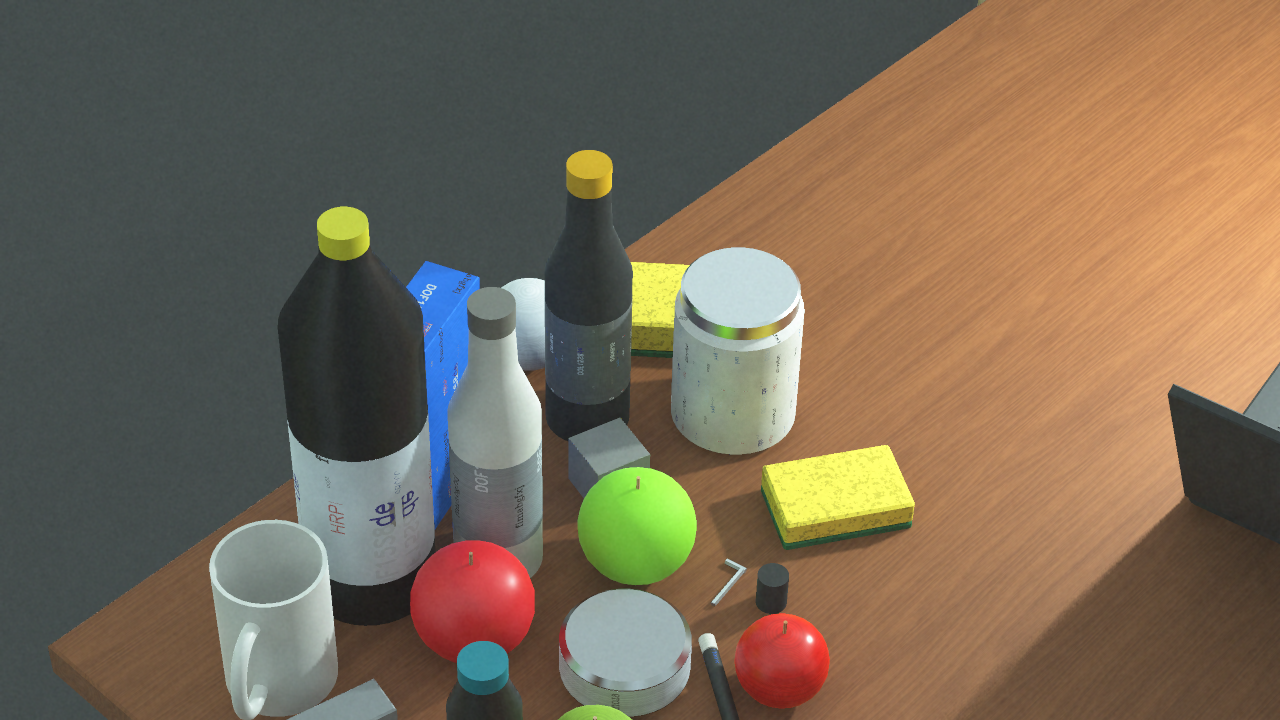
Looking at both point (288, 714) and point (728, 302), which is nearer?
point (288, 714)

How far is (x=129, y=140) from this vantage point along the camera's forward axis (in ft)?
10.82

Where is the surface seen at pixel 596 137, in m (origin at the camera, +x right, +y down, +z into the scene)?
(-0.057, -0.289, 3.322)

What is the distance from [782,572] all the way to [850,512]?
0.07 m

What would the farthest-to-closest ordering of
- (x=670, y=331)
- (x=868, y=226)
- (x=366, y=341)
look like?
(x=868, y=226)
(x=670, y=331)
(x=366, y=341)

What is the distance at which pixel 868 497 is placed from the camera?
173.7cm

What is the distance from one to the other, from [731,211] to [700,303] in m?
0.28

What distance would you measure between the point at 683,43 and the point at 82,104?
80.6 centimetres

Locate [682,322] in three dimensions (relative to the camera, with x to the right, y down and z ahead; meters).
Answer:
(0.029, -0.026, 1.740)

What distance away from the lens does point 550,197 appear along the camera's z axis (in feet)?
10.61

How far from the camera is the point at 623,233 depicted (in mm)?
3186

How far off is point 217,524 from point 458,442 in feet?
4.11

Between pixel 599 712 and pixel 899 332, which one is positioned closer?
pixel 599 712

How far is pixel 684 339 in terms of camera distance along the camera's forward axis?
1744 millimetres

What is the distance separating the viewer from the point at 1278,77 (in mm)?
2128

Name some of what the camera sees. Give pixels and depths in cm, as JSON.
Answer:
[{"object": "hex key", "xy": [730, 582], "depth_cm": 170.8}, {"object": "bottle", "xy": [496, 437], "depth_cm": 160.8}]

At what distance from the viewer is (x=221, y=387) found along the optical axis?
2.98 m

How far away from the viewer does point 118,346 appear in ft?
9.91
